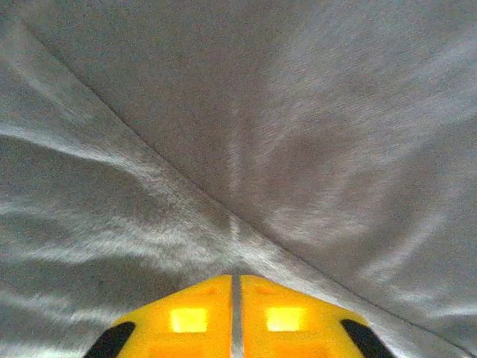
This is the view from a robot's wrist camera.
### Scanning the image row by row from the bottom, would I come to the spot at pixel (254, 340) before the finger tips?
Yes.

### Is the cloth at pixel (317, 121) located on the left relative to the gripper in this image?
No.

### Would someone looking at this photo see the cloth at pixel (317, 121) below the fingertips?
No.

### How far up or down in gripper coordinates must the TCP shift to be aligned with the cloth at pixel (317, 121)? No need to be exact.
Up: 5 cm.

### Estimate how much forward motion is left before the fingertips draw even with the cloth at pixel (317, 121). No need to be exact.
Around 2 cm.

